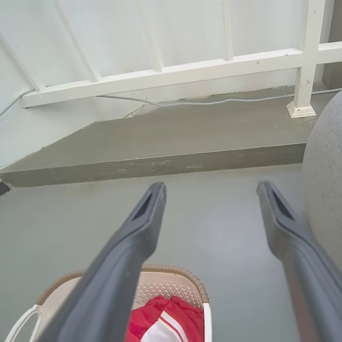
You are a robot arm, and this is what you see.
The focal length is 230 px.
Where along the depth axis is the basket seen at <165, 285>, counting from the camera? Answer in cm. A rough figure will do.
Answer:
41 centimeters
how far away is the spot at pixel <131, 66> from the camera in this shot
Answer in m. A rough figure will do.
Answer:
0.90 meters
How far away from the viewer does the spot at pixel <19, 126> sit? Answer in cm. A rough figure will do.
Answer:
82 centimeters
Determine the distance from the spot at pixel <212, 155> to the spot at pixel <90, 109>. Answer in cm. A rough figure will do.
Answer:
53 centimeters
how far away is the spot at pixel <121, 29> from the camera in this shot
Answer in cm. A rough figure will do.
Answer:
81 centimeters
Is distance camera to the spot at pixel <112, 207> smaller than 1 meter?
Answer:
yes
